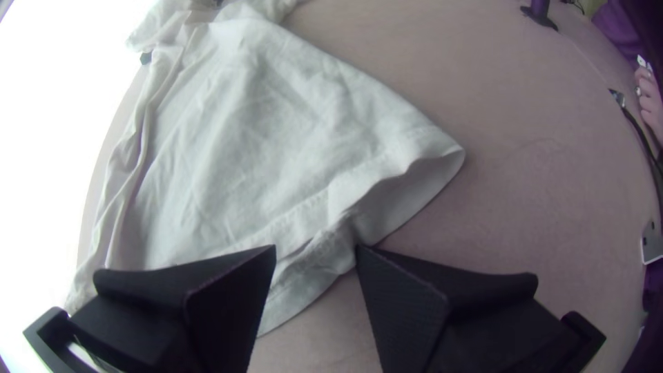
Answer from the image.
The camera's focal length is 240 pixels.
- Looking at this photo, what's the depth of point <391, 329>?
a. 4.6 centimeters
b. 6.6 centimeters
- b. 6.6 centimeters
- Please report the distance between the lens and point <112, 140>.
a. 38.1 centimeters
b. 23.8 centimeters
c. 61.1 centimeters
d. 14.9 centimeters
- b. 23.8 centimeters
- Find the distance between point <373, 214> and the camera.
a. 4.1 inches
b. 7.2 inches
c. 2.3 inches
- a. 4.1 inches
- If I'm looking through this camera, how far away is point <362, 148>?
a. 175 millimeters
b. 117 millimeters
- b. 117 millimeters
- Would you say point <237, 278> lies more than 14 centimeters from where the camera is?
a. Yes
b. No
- b. No
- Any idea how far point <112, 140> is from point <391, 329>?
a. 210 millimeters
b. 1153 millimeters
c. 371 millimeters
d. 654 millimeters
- c. 371 millimeters
